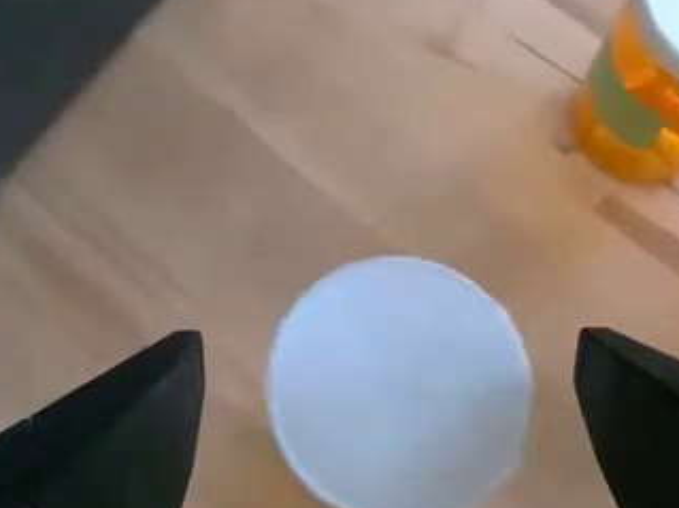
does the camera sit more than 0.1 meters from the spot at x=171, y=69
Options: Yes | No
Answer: Yes
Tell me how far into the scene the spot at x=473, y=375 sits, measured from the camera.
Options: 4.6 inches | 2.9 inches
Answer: 4.6 inches
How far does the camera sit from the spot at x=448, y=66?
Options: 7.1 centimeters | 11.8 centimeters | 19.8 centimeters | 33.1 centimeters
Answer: 19.8 centimeters
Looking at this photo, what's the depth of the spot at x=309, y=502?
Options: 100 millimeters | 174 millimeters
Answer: 174 millimeters
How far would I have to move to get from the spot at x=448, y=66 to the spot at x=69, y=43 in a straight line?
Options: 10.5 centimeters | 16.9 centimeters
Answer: 10.5 centimeters
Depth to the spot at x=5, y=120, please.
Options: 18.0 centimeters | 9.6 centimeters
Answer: 18.0 centimeters
